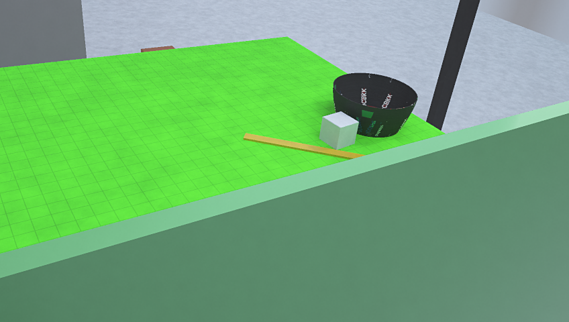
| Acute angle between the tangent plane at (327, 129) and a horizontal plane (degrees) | 90 |
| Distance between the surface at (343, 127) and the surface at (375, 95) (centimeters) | 25.8 |
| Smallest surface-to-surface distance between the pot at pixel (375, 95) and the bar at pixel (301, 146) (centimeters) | 8.9 |
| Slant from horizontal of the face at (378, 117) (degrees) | 78 |
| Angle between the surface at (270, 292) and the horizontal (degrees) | 90 |
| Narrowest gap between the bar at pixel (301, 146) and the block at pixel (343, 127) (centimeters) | 0.5 |
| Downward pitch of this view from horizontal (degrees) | 32 |
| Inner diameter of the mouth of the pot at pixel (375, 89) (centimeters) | 19.8 |
